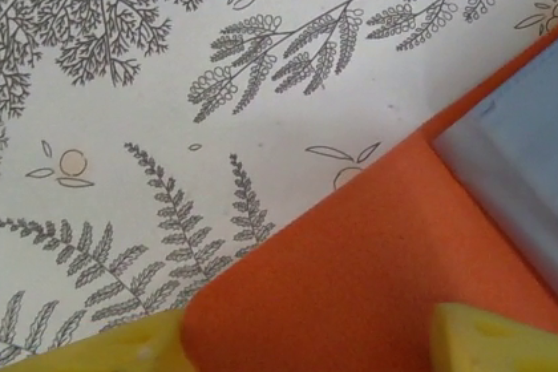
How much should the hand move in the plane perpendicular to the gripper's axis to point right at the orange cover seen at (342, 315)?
0.5 cm to the right, then 0.0 cm up
